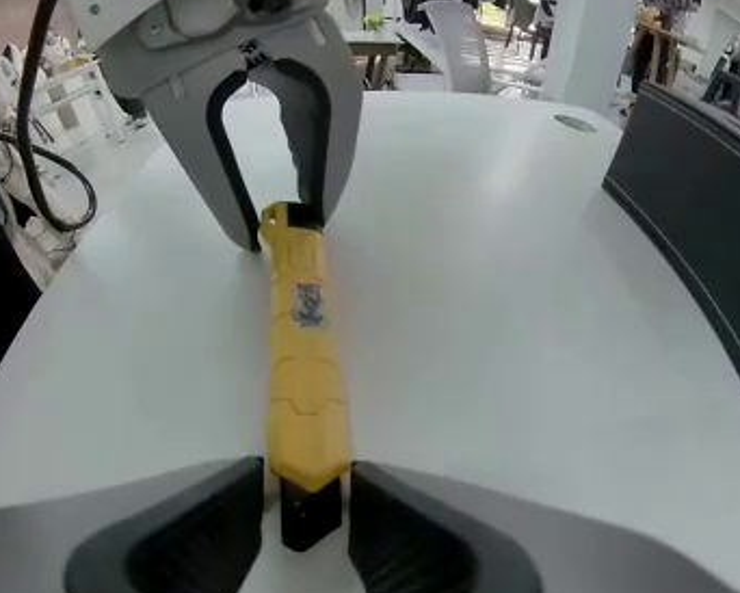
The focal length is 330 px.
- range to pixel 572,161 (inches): 11.6
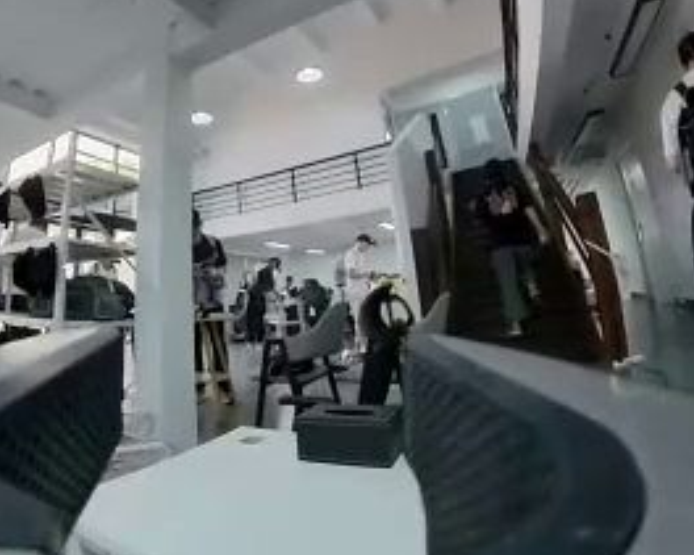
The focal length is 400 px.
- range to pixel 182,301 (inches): 82.1
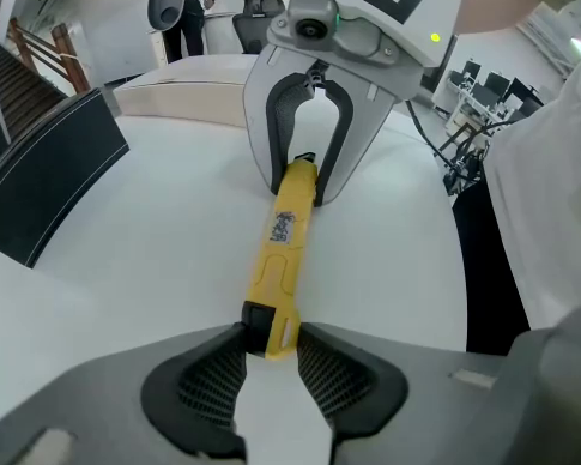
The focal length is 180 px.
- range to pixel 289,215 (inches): 4.8
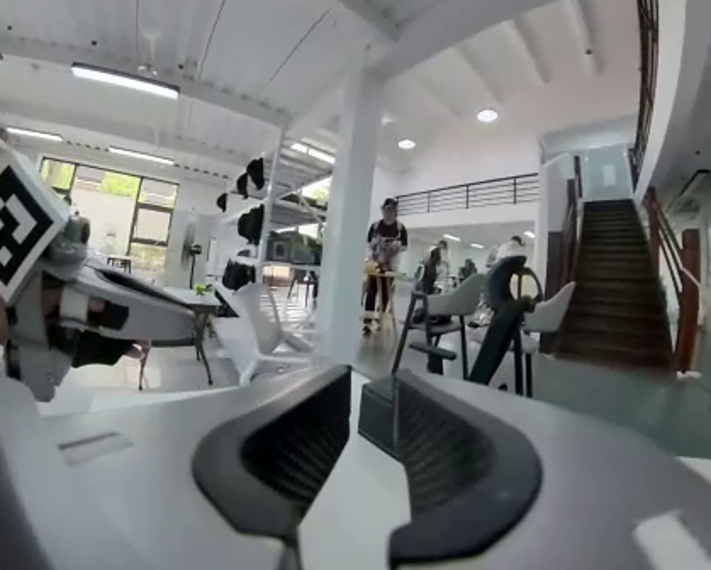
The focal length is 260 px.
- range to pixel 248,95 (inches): 93.4
